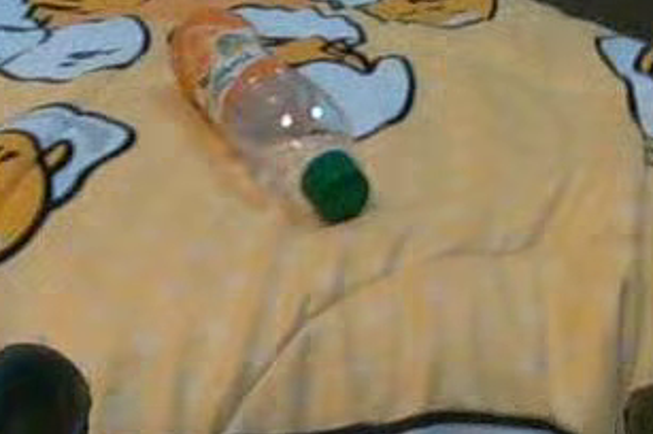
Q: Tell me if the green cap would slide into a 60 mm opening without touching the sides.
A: yes
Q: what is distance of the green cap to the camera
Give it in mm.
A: The green cap has a depth from the camera of 387 mm.
